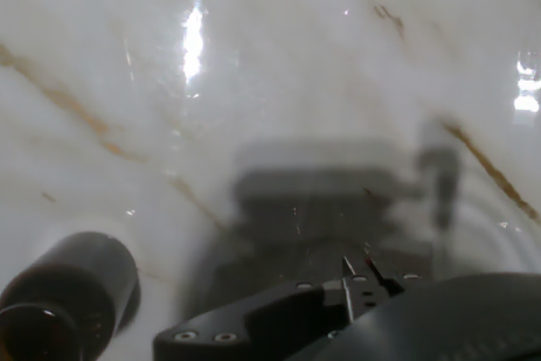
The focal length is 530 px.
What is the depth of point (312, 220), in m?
0.334
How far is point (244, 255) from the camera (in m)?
0.331
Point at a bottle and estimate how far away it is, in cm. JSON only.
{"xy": [55, 321], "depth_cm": 22.0}
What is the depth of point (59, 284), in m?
0.240
